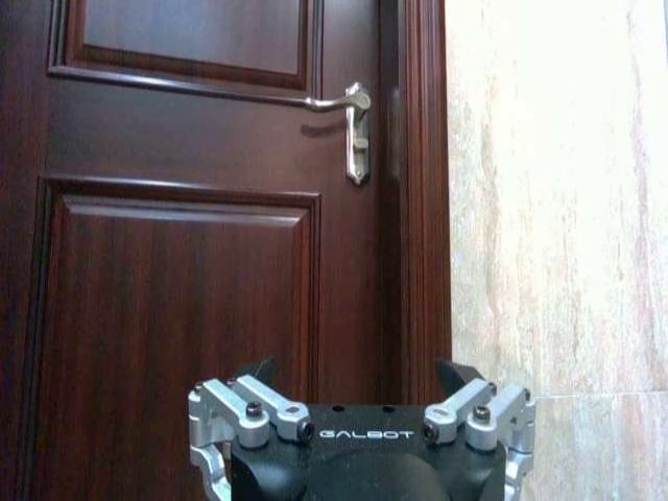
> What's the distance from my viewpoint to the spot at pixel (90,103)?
536 mm or so.
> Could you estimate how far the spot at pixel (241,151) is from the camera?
578 mm, roughly.
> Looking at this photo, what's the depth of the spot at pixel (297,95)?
609 mm, roughly.
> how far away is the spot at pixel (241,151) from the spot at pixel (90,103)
Around 237 mm.
